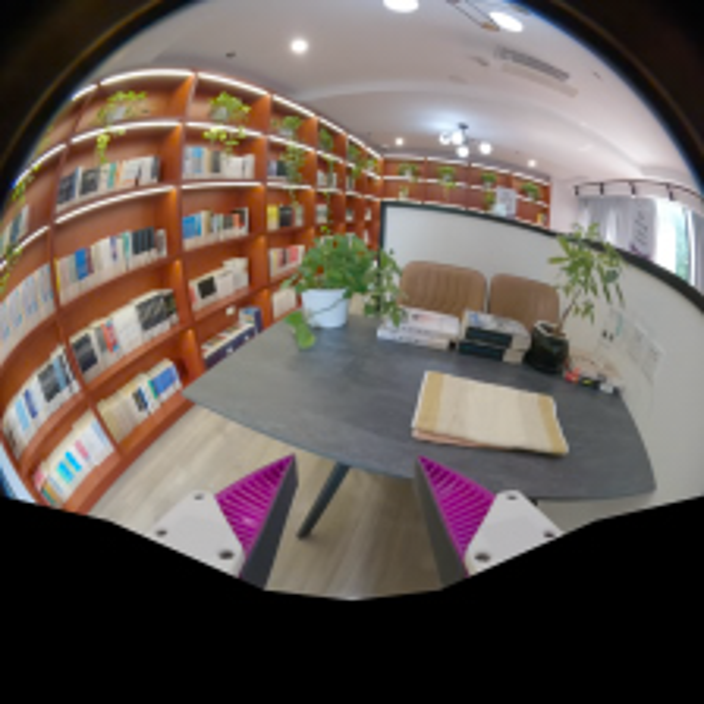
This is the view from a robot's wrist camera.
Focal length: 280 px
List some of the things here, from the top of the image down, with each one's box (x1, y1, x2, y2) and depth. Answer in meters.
1. green hanging plant: [273, 116, 302, 141]; 1.831 m
2. green hanging plant: [317, 129, 333, 151]; 2.418 m
3. green hanging plant: [283, 145, 308, 204]; 2.042 m
4. green plant in white pot: [283, 236, 402, 349]; 0.733 m
5. brown leather chair: [399, 261, 487, 317]; 1.219 m
6. brown leather chair: [487, 273, 559, 333]; 1.143 m
7. book: [462, 311, 531, 352]; 0.712 m
8. book: [459, 339, 525, 365]; 0.701 m
9. beige folded cloth: [412, 371, 569, 456]; 0.514 m

